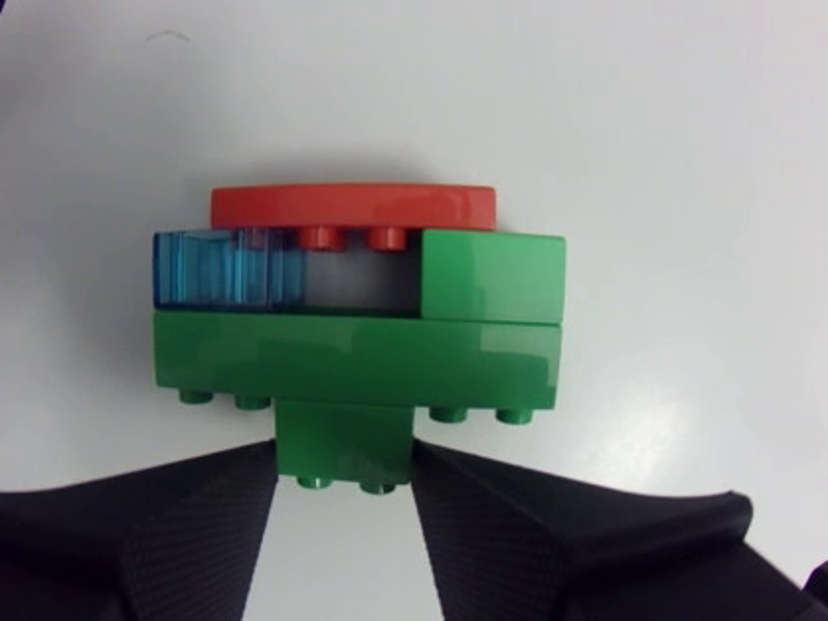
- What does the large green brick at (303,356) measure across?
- About 1.7 centimetres
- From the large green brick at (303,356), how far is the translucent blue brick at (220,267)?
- About 2.7 centimetres
